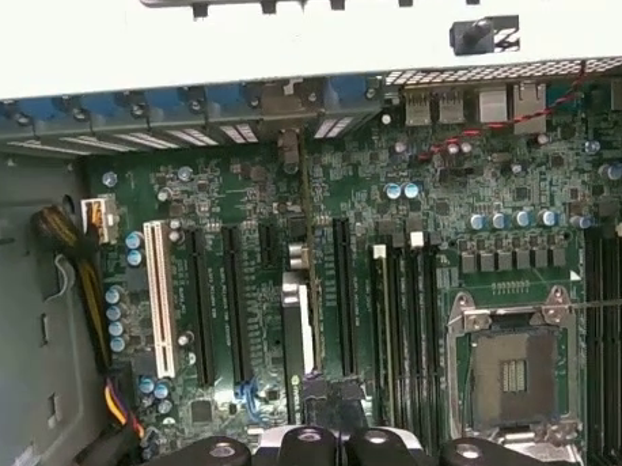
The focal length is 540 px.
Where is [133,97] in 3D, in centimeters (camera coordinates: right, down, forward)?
(-6.1, -4.7, 18.3)

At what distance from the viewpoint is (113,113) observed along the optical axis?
0.597 feet

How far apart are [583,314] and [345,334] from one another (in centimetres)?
13.9

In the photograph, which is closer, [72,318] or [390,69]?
[390,69]

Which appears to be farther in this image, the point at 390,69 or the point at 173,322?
the point at 173,322

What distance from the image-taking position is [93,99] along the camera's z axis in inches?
6.80

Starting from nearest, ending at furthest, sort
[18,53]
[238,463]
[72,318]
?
[238,463]
[18,53]
[72,318]

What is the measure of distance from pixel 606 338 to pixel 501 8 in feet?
0.770

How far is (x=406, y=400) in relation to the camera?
0.310m

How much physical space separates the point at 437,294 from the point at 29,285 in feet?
0.691

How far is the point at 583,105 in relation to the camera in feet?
0.983

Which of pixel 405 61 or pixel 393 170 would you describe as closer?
pixel 405 61

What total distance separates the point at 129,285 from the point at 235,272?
0.193 feet

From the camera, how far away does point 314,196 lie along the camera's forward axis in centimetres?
30.0

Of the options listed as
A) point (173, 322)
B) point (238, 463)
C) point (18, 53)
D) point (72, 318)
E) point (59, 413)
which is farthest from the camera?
point (173, 322)

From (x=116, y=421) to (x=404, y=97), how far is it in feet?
0.738

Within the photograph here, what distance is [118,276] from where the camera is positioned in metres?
0.298

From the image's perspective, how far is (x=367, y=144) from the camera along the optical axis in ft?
0.980

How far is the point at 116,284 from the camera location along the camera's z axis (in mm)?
298

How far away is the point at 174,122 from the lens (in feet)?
0.613

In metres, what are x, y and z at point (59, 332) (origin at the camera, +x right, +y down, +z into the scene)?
(-0.123, 0.048, 0.257)

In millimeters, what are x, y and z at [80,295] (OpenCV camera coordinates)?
(-124, 34, 284)

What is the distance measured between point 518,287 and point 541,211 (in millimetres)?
45
